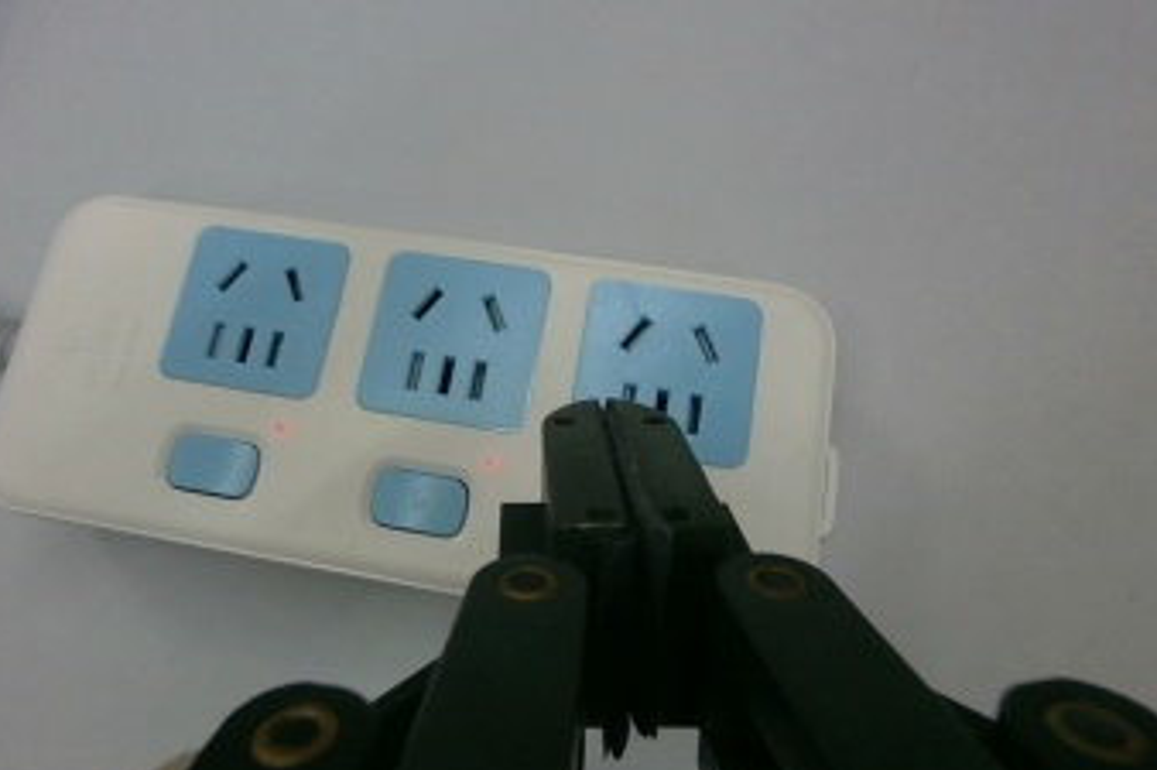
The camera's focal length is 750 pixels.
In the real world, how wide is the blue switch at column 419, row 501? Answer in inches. 0.5
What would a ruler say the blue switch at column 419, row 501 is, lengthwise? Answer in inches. 0.7
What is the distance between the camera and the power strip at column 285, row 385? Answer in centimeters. 14.9
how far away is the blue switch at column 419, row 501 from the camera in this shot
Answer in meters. 0.141
